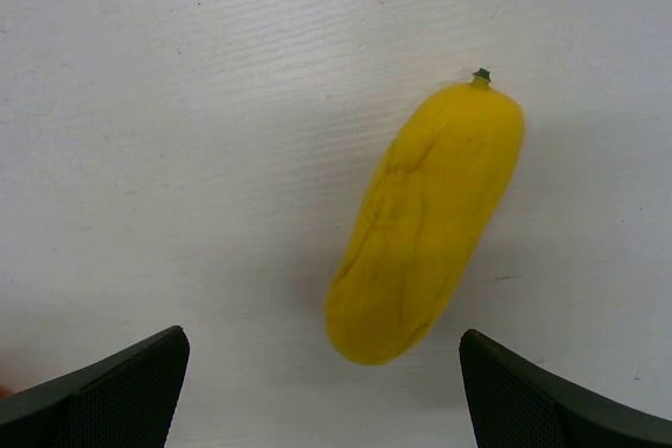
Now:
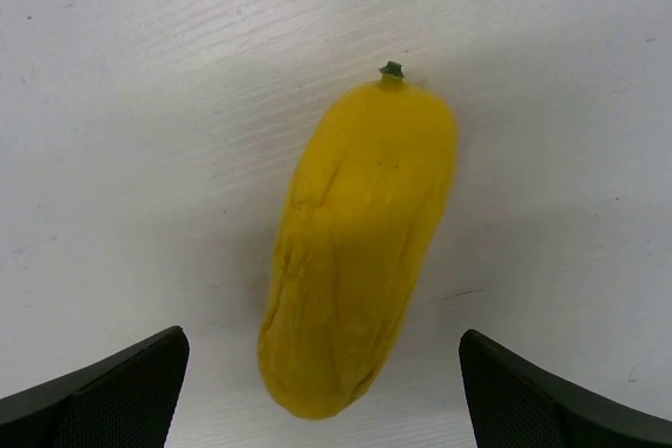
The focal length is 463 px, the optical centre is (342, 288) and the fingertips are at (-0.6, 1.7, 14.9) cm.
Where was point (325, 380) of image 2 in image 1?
[390, 322]
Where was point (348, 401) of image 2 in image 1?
[403, 347]
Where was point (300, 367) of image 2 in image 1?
[369, 309]
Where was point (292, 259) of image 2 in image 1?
[382, 213]
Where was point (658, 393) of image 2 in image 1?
[660, 394]
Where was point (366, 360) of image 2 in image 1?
[426, 308]
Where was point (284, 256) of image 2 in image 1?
[374, 211]
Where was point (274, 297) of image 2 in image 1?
[355, 248]
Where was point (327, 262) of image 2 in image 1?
[413, 217]
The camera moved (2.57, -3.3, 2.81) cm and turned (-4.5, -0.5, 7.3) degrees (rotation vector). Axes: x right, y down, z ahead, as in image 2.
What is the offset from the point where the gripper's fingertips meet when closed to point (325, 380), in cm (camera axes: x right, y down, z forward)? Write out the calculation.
In image 1: (390, 322)
Lens distortion: small
Corrected for the turn = (390, 322) rotated by (4.5, 0.5, -7.3) degrees = (396, 279)
Shift in y = 279 − 380 = -101 px
Pixels from centre = 279 − 288 = -9 px
Depth = (focal length × move down − pixels from centre × move ahead) / shift = (463 × (-3.3) − (-9) × 2.81) / (-101) = (-1527.9 − (-25.29)) / (-101) = -1502.61 / (-101) = 14.9 cm
Right of the camera = (x − centre x) × depth / focal length = (325 − 342) × 14.9 / 463 = -0.5 cm
Down from the camera = (y − centre y) × depth / focal length = (380 − 288) × 14.9 / 463 = 3.0 cm
From the fingertips = (right, down, depth) − fingertips = (-0.5, 3.0, 14.9) − (-0.6, 1.7, 14.9) = (0.1, 1.3, 0.0) cm
Would closing now pinch that exact spot? yes
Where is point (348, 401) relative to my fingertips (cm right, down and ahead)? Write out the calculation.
In image 1: (403, 347)
Lens distortion: small
Corrected for the turn = (403, 347) rotated by (4.5, 0.5, -7.3) degrees = (411, 302)
Shift in y = 302 − 401 = -99 px
Pixels from centre = 302 − 288 = 14 px
Depth = (focal length × move down − pixels from centre × move ahead) / shift = (463 × (-3.3) − 14 × 2.81) / (-99) = (-1527.9 − 39.34) / (-99) = -1567.24 / (-99) = 15.8 cm
Right of the camera = (x − centre x) × depth / focal length = (348 − 342) × 15.8 / 463 = 0.2 cm
Down from the camera = (y − centre y) × depth / focal length = (401 − 288) × 15.8 / 463 = 3.9 cm
From the fingertips = (right, down, depth) − fingertips = (0.2, 3.9, 15.8) − (-0.6, 1.7, 14.9) = (0.8, 2.2, 0.9) cm
Would closing now pinch that exact spot? no
